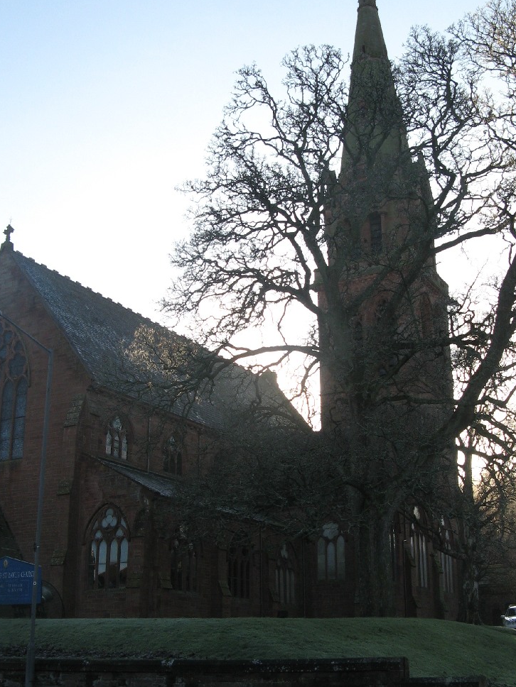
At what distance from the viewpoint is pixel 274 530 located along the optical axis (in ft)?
112

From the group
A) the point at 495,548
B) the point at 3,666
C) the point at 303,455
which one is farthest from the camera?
the point at 495,548

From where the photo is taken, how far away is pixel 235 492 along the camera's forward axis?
24679mm

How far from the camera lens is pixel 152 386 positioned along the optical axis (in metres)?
25.6

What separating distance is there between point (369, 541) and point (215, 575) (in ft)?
35.8

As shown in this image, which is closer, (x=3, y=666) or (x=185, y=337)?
(x=3, y=666)

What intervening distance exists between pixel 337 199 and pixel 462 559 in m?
15.7

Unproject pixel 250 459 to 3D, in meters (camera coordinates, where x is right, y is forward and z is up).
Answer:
(-0.23, 25.19, -3.48)

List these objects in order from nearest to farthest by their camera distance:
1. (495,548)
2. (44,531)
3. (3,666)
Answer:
(3,666) < (44,531) < (495,548)

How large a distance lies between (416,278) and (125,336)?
54.7 ft

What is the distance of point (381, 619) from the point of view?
2148cm

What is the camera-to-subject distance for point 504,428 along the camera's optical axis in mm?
22894

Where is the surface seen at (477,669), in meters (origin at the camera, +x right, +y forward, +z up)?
(5.37, 20.63, -8.00)

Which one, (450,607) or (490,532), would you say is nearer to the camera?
(490,532)

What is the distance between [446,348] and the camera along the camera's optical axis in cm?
2544

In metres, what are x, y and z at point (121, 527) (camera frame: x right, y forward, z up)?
(-4.79, 29.34, -6.46)

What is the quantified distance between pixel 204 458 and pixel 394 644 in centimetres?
2077

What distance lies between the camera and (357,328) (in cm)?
2935

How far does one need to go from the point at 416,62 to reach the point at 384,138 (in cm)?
235

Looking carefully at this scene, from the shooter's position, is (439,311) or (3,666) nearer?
(3,666)

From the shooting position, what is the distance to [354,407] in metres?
25.2

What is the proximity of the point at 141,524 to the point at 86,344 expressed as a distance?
28.6ft

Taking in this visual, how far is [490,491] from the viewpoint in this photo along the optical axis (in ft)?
77.7
